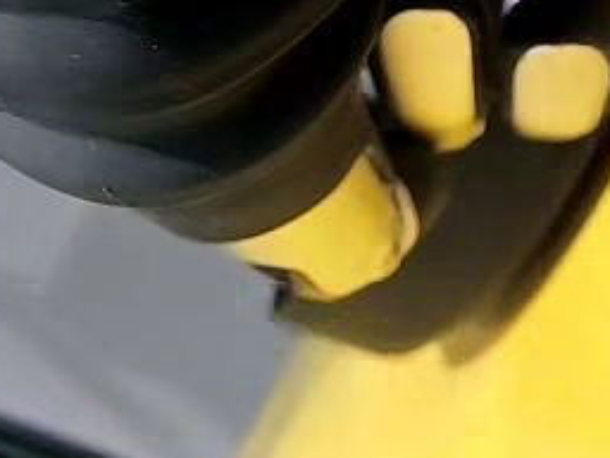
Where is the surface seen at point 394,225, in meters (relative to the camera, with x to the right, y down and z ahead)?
(0.014, 0.000, 0.107)

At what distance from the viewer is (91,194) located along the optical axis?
0.077m

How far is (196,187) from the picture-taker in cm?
7.3

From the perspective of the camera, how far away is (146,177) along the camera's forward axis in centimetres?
7.2

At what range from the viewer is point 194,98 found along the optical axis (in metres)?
0.063

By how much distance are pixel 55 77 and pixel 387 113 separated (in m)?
0.058

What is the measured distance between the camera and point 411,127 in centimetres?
10.9

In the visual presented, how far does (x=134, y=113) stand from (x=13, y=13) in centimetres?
1.2

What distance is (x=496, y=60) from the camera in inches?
4.16

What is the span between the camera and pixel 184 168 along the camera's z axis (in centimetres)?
7.1

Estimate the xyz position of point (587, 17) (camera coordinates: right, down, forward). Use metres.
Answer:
(0.042, -0.030, 0.099)

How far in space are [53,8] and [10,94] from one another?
0.010 meters

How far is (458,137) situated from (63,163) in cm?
6.1

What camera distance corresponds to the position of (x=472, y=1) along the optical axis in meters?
0.094

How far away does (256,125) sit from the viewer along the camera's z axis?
70 mm

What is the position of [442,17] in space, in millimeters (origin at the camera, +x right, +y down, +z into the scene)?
(18, -27, 92)
